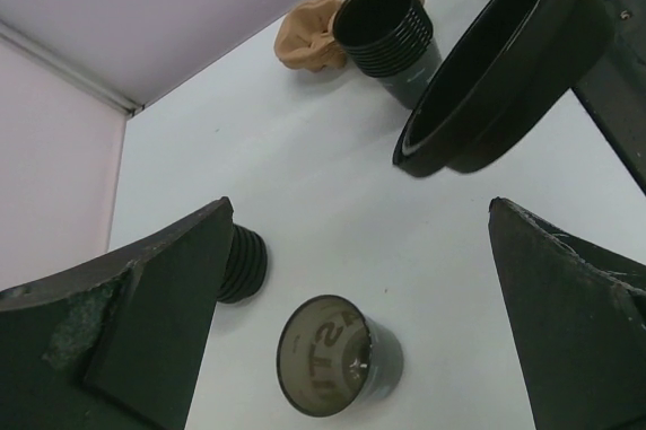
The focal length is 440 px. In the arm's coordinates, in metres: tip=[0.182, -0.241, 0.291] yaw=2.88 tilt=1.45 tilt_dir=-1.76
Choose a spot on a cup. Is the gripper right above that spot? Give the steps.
Cup: pixel (340, 359)
Spot straight below the gripper: (536, 341)
Error right in the picture ~ -0.174 m
Error up in the picture ~ -0.004 m
Picture right, in the arm's axes = (cos(yaw), sin(yaw)) = (cos(2.88), sin(2.88)) = (-0.966, 0.259)
Picture up, in the arm's axes = (-sin(yaw), cos(yaw)) = (-0.259, -0.966)
Move = error right * picture right + error up * picture up = -0.174 * (-0.966, 0.259) + (-0.004) * (-0.259, -0.966) = (0.169, -0.041) m
Target = tip + move = (0.182, -0.241) + (0.169, -0.041) = (0.351, -0.282) m
Length of the move = sqrt(0.169**2 + (-0.041)**2) = 0.174 m
Lined up (within 0.02 m)? 0.174 >= 0.02, so no
